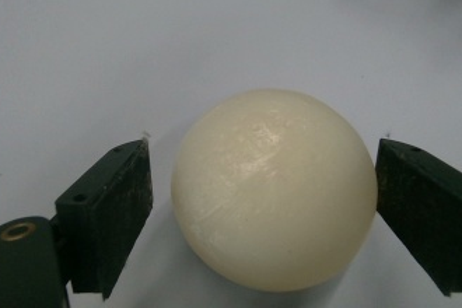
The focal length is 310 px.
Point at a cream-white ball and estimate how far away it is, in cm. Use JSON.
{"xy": [275, 184], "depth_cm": 9.0}
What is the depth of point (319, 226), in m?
0.09
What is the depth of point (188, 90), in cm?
14.8
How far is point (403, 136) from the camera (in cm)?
13.8
